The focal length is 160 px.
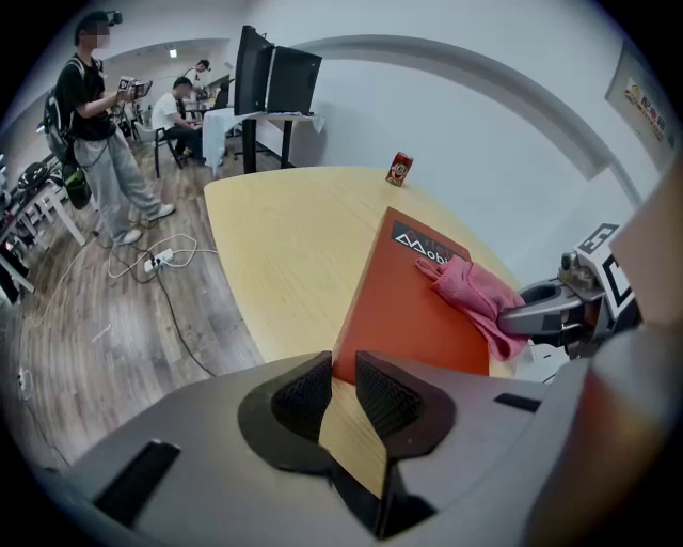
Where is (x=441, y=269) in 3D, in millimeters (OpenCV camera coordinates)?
(121, -4, 178)

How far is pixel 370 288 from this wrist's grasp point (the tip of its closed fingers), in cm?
5.6

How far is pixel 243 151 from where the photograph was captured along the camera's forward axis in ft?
3.507

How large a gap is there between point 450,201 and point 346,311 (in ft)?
3.365

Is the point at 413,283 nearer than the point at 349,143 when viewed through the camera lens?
Yes

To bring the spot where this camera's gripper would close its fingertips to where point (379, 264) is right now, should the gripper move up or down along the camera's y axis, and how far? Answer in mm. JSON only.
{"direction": "up", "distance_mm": 63}

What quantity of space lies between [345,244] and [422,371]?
18.3 centimetres

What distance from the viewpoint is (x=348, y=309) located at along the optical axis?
6.53 inches

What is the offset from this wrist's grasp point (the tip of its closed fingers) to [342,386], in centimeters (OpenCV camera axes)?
(-0.8, 4.3, 1.1)

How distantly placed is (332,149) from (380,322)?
1.636 metres

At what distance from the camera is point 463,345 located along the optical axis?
13.5cm

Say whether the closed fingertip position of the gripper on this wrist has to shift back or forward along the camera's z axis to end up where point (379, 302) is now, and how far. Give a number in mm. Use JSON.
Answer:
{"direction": "forward", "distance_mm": 30}

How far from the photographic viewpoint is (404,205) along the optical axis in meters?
0.359

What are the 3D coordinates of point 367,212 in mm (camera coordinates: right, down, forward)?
(48, -116, 291)

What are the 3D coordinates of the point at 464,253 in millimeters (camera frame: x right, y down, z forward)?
(210, -34, 236)

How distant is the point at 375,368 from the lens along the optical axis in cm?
8.2

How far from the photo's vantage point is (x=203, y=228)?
3.328 ft

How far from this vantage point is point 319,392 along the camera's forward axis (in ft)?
0.298

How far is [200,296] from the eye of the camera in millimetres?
752

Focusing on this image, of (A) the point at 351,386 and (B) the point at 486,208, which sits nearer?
(A) the point at 351,386

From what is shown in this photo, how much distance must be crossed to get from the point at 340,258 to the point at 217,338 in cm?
86.2

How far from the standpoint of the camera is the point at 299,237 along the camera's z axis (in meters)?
0.208

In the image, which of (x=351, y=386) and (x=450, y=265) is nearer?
(x=351, y=386)

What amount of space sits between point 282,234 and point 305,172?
0.733 ft

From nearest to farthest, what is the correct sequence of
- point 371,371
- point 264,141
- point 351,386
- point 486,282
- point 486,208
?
point 371,371, point 351,386, point 486,282, point 486,208, point 264,141

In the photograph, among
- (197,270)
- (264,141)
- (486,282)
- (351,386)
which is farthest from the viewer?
(264,141)

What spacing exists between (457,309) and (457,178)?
0.963 metres
